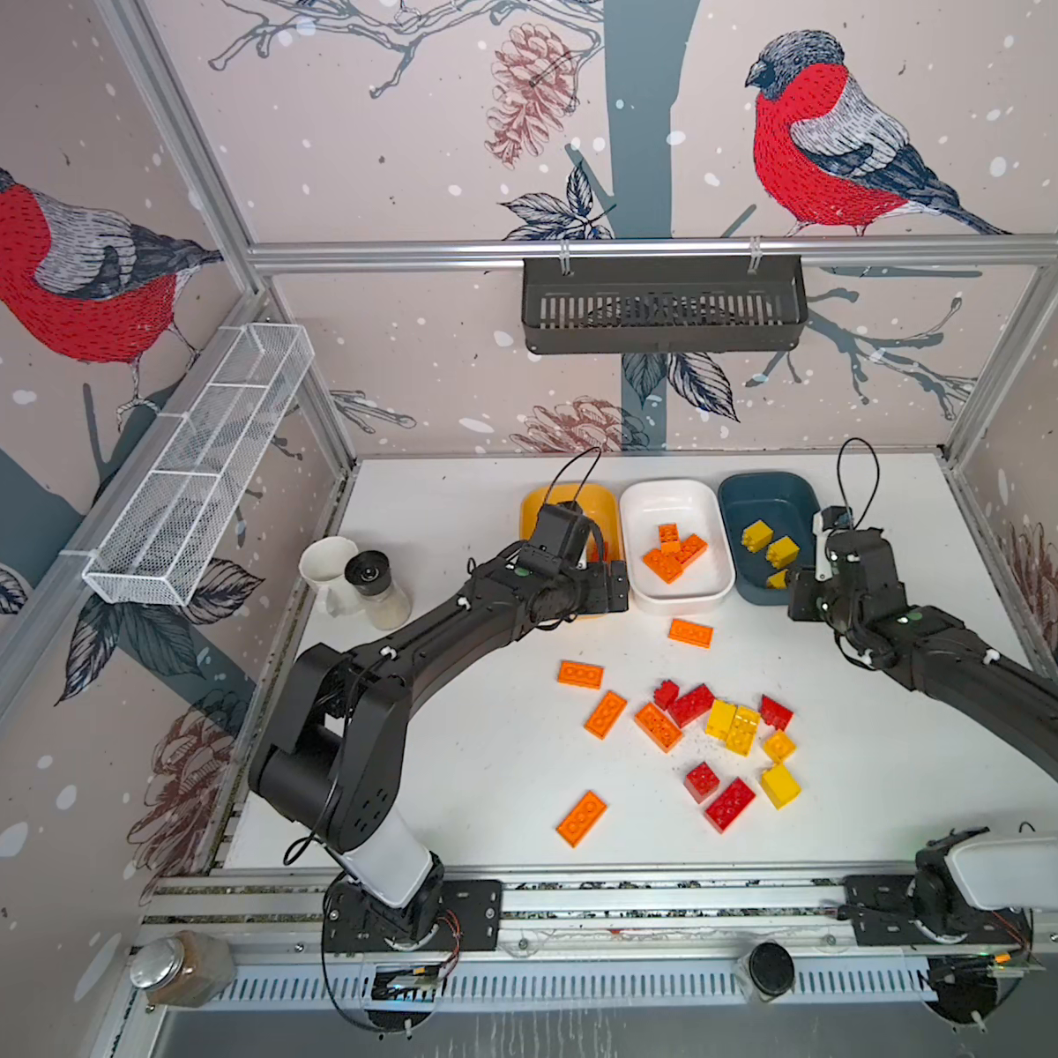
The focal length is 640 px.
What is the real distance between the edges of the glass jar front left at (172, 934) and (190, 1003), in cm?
7.8
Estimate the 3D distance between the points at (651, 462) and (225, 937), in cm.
95.5
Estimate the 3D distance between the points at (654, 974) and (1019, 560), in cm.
85.3
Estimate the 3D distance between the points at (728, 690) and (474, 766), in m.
0.37
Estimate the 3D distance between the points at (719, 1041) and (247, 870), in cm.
58.6
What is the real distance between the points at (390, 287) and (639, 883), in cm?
92.7
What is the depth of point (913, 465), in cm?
123.1
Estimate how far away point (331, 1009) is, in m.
0.69
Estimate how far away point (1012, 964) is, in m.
0.70
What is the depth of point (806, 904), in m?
0.77
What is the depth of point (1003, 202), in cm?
90.5
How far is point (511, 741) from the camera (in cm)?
88.9
